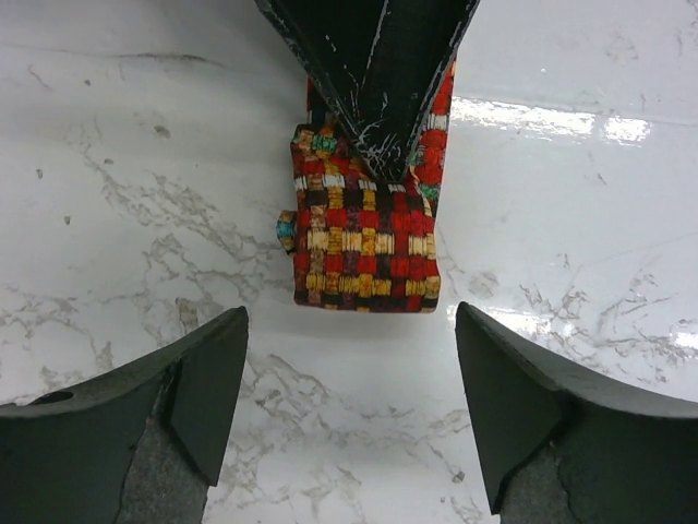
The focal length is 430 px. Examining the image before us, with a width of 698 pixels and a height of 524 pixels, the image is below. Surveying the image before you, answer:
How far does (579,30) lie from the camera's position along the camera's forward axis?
17.5 cm

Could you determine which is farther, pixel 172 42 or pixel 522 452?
pixel 172 42

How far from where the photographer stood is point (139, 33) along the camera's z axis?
0.584 ft

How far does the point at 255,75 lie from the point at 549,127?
126mm

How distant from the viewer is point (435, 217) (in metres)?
0.19

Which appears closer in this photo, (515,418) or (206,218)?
(515,418)

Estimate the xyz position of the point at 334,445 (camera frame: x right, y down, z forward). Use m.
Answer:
(-0.010, 0.087, 0.205)

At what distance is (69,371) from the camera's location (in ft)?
0.66

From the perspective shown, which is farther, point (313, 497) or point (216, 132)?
point (313, 497)

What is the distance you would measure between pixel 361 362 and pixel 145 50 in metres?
0.17

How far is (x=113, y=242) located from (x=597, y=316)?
0.22 meters

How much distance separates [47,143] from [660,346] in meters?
0.29

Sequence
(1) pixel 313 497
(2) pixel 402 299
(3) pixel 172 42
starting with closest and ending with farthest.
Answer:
(2) pixel 402 299 < (3) pixel 172 42 < (1) pixel 313 497

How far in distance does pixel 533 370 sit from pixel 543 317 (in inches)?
4.50

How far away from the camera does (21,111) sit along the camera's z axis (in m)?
0.18

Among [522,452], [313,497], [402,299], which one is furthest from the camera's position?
[313,497]

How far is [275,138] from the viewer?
7.23 inches

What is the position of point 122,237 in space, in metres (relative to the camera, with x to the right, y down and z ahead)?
(-0.105, -0.012, 0.192)

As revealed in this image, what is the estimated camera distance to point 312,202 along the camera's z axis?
0.15 m

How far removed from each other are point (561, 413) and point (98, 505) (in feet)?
0.25

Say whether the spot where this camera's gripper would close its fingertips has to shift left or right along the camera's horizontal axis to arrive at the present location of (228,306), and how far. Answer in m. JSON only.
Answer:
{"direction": "left", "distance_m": 0.056}

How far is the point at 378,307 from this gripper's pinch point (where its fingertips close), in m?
0.01

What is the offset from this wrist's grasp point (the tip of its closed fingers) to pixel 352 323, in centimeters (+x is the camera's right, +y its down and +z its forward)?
(0.1, 0.9, 4.6)

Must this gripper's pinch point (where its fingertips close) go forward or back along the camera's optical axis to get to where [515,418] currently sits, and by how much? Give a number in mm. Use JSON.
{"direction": "back", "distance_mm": 54}

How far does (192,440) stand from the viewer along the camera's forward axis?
99 millimetres

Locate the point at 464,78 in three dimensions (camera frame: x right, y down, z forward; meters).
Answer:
(0.045, -0.078, 0.178)

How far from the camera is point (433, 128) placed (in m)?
0.17
